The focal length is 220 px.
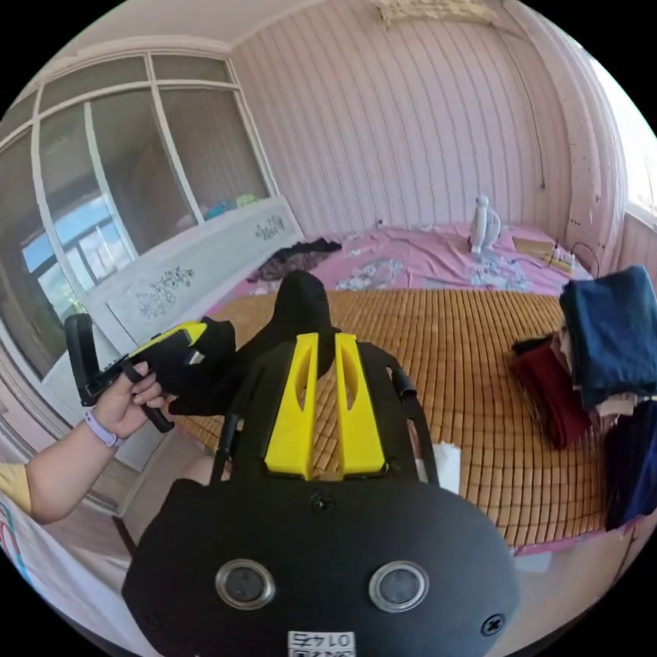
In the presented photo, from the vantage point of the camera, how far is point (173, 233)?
1.343m

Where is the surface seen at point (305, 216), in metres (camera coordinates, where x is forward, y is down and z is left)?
(2.288, -1.288, 0.259)

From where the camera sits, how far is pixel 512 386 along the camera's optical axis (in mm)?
452

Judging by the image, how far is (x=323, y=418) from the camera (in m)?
0.563

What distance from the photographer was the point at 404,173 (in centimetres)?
159.4

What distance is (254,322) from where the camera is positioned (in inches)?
44.15

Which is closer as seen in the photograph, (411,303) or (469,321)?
(469,321)

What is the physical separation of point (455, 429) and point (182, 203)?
2.205m

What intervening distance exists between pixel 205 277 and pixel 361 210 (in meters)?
1.615

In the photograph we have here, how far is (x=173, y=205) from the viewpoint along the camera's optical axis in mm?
1318

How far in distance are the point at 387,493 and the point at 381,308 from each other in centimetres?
91.0

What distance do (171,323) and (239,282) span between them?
675 millimetres

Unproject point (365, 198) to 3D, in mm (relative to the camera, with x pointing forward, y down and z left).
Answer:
(1912, -1299, -373)

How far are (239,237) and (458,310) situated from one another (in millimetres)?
1749

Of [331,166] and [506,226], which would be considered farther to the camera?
[331,166]

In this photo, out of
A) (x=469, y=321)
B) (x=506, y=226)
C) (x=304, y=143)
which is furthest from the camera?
(x=304, y=143)

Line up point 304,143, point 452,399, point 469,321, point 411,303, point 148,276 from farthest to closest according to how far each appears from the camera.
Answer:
1. point 304,143
2. point 148,276
3. point 411,303
4. point 469,321
5. point 452,399

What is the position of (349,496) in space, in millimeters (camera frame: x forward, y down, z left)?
(45, 43, -6)

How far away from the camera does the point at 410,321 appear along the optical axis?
31.33 inches

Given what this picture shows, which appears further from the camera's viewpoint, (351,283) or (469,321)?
(351,283)

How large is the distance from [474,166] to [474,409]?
1995mm

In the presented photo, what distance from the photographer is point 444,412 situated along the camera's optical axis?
18.74 inches

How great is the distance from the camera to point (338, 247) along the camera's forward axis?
70.07 inches
